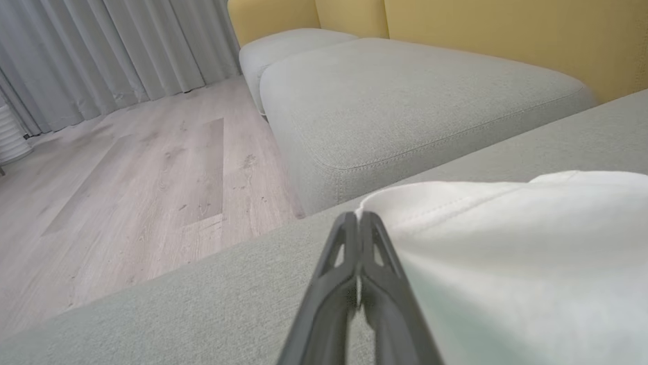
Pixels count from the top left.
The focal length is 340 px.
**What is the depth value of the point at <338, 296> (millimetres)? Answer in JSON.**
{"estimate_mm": 74}

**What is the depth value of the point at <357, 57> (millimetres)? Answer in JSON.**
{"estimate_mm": 998}

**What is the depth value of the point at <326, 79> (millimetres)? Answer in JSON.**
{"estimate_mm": 878}

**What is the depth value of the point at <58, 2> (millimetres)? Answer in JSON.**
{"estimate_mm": 2905}

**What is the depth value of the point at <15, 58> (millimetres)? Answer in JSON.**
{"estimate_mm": 2977}

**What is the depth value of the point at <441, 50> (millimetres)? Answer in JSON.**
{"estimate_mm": 920}

